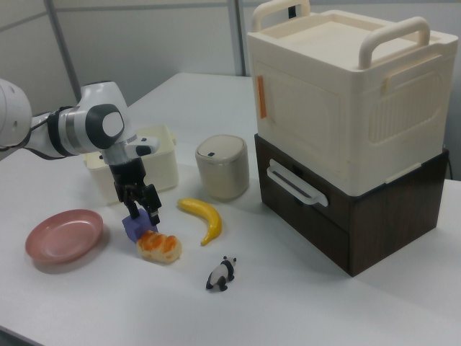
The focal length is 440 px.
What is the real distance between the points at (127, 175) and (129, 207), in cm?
12.7
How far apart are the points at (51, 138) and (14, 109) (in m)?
0.227
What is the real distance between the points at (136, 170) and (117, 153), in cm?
6.1
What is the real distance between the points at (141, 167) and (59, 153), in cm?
18.8
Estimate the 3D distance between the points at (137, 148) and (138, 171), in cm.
6.1
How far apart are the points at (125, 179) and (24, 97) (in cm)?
35.1
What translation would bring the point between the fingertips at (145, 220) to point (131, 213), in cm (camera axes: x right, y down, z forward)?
-4.0, -1.6, 2.0
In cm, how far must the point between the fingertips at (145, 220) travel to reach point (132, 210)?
4.9
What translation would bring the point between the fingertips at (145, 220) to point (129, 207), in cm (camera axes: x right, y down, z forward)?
-4.4, -3.3, 1.4
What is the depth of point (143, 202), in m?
1.017
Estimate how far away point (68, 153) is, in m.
0.897
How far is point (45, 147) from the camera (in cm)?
88.3
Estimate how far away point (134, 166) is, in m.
0.993
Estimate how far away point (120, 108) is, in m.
0.950
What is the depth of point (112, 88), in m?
0.938
